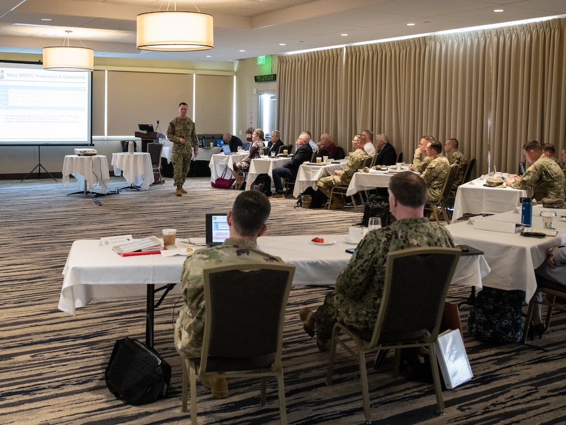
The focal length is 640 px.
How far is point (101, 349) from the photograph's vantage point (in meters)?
4.22

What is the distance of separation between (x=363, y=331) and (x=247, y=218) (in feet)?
3.11

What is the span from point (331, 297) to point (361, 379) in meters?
0.55

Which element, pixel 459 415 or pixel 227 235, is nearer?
pixel 459 415

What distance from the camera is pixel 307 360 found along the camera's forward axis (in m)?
4.09

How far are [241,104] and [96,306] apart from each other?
13.6 m

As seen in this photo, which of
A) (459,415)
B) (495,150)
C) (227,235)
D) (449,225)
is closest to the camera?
(459,415)

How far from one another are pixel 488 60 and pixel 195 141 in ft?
18.9

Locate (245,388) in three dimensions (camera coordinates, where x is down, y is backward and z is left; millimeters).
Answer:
(992, -3628, 212)

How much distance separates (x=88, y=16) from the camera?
10130 mm

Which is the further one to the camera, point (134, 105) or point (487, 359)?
point (134, 105)

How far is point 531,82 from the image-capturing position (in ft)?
34.1

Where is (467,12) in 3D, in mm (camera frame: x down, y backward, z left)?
(-2908, -9400, -2682)

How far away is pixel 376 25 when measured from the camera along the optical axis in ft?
35.3

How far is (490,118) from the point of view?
11218mm

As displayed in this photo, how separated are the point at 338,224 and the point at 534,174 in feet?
9.47

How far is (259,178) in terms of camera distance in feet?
41.1

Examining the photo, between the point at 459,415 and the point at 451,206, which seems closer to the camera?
the point at 459,415

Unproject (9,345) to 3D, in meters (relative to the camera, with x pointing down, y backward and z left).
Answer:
(0.89, -4.29, 1.82)

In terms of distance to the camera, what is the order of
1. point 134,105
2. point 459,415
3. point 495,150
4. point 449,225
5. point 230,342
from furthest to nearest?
point 134,105 → point 495,150 → point 449,225 → point 459,415 → point 230,342

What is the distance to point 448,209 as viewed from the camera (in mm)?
10971

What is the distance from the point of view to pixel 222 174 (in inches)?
559

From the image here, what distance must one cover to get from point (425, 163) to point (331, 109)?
5254mm
